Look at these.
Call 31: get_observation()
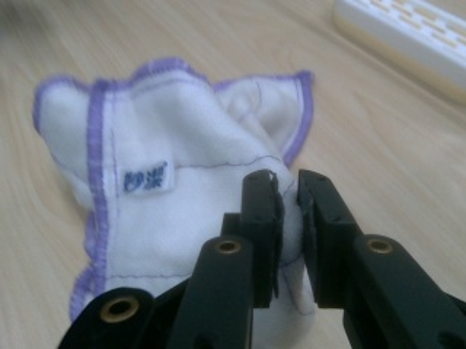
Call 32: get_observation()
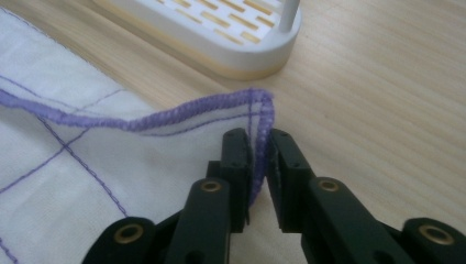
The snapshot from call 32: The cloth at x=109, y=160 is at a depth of 0.109 m.
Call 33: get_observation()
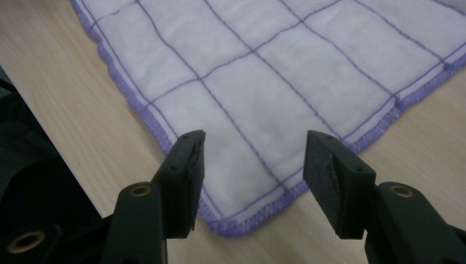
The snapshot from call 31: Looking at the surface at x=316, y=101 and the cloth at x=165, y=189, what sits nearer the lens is the cloth at x=165, y=189.
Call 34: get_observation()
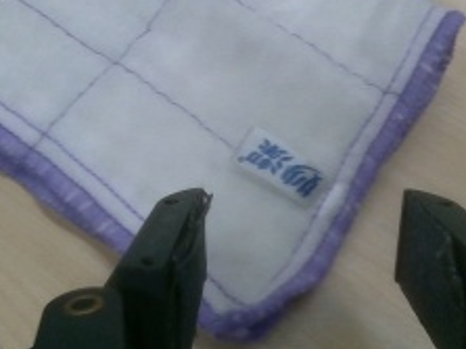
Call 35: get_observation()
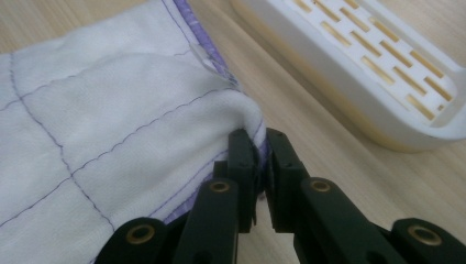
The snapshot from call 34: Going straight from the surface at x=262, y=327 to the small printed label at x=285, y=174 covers 0.047 m.
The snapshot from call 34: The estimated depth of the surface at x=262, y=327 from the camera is 0.124 m.
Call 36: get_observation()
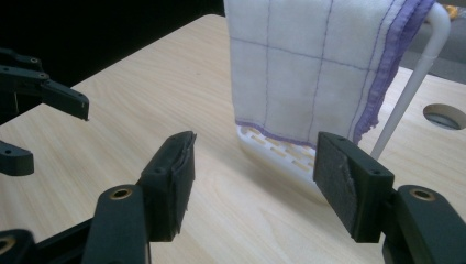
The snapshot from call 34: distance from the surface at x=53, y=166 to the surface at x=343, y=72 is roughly 0.102 m
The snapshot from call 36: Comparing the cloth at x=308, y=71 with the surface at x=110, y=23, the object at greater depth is the surface at x=110, y=23.
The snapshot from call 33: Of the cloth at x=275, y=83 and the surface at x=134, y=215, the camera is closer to the surface at x=134, y=215.
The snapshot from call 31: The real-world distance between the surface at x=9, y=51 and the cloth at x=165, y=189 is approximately 0.255 m.
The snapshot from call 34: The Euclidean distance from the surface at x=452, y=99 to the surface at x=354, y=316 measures 0.085 m.
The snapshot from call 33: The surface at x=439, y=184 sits 0.127 m from the camera.
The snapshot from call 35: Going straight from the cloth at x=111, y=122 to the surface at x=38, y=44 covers 0.083 m.
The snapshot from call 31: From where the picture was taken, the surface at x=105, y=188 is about 0.134 m away.
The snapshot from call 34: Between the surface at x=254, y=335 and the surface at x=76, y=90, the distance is 0.100 m.
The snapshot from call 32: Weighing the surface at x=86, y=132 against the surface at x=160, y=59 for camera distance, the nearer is the surface at x=86, y=132.
